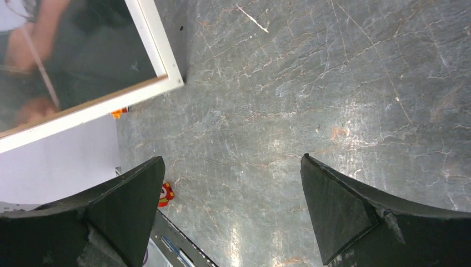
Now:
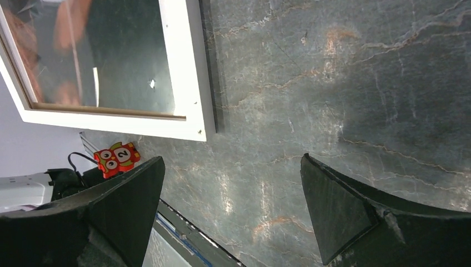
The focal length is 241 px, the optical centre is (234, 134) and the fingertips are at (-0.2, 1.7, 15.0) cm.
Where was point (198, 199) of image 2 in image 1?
[223, 238]
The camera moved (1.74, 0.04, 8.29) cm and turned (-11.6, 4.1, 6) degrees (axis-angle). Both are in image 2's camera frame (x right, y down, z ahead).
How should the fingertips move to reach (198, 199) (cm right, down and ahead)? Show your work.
In image 1: (223, 238)
Lens distortion: small
Without the rotation = (223, 238) rotated by (11.6, -4.1, -6) degrees = (215, 186)
Parallax in x = 215 - 198 = 17 px
Pixels from centre = 215 - 234 = -19 px
Depth = (focal length * move right - pixels from centre * move ahead) / parallax = (241 * 1.74 - (-19) * 8.29) / 17 = (419.34 - (-157.51)) / 17 = 576.85 / 17 = 33.9 cm
Right of the camera = (x - centre x) * depth / focal length = (198 - 234) * 33.9 / 241 = -5.1 cm
Down from the camera = (y - centre y) * depth / focal length = (199 - 134) * 33.9 / 241 = 9.1 cm
From the fingertips = (right, down, depth) - fingertips = (-5.1, 9.1, 33.9) - (-0.2, 1.7, 15.0) = (-4.9, 7.4, 18.9) cm
If I closed now, would that point be between the fingertips? no
